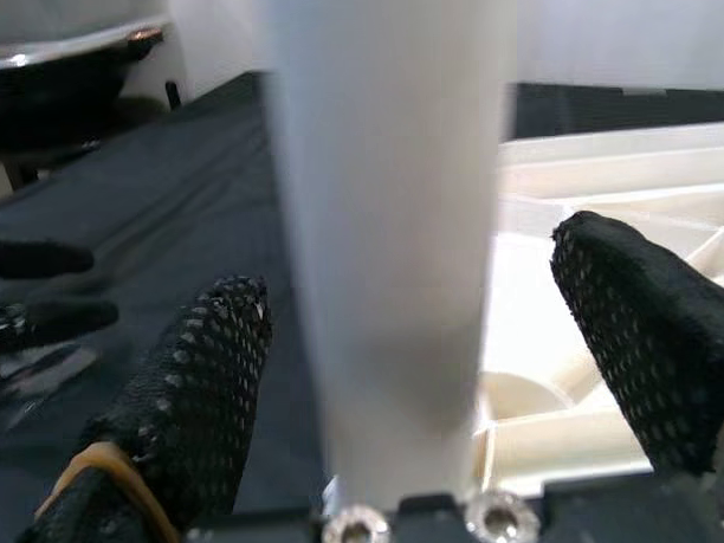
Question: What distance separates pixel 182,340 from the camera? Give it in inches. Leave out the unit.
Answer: 2.9

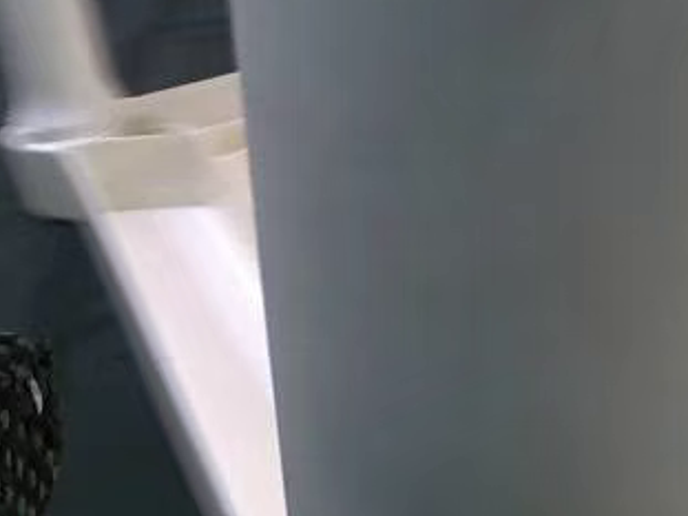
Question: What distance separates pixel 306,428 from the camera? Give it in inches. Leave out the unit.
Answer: 2.6

